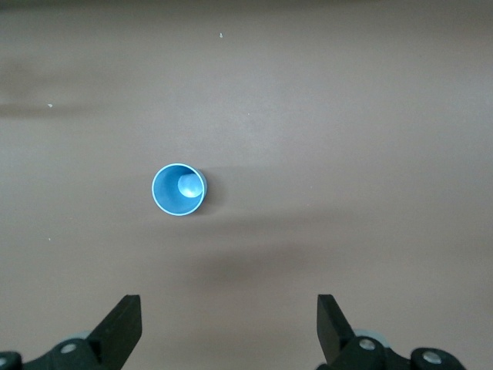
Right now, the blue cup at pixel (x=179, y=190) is 40.6 cm from the gripper tips.
